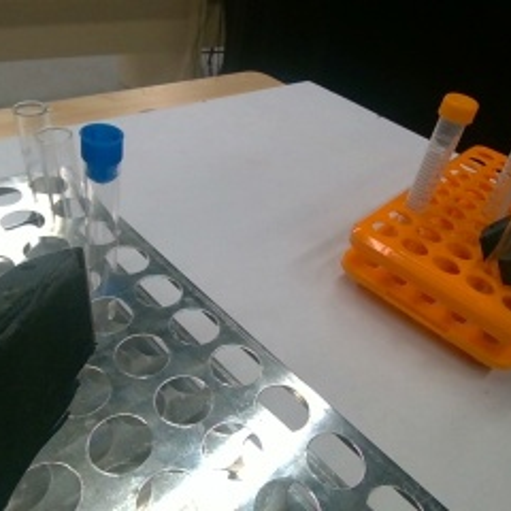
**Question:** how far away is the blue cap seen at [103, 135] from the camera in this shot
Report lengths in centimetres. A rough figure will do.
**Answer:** About 18 centimetres

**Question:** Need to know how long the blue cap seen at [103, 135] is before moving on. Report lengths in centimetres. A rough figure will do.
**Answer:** About 2 centimetres

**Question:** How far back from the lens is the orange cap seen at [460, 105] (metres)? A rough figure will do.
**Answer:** About 0.28 metres

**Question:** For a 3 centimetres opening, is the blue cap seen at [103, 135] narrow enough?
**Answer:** Yes

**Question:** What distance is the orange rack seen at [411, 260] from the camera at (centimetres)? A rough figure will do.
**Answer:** About 28 centimetres

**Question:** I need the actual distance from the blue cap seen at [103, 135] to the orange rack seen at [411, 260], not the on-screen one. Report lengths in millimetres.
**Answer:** About 190 millimetres

